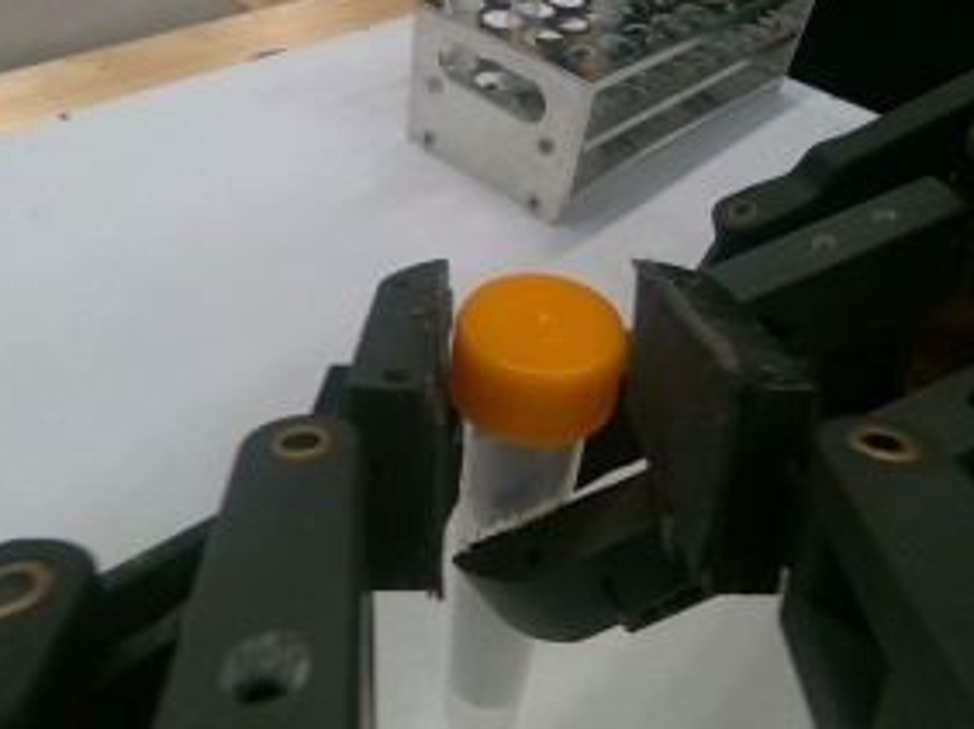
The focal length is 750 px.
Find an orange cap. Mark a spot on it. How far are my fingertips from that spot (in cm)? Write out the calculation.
Where the fingertips would meet: pixel (531, 327), depth ≈ 11.2 cm
Orange cap: pixel (540, 347), depth ≈ 9.2 cm
Forward = object depth − fingertip depth = 9.2 − 11.2 = -2.0 cm
Right of the fingertips ≈ -0.1 cm
Down from the fingertips ≈ 0.2 cm
Total distance = √(forward² + right² + down²) = √((-2.0)² + (-0.1)² + 0.2²) = 2.0 cm
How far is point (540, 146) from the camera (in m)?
0.34
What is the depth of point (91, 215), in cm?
32.1
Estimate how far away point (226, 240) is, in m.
0.32
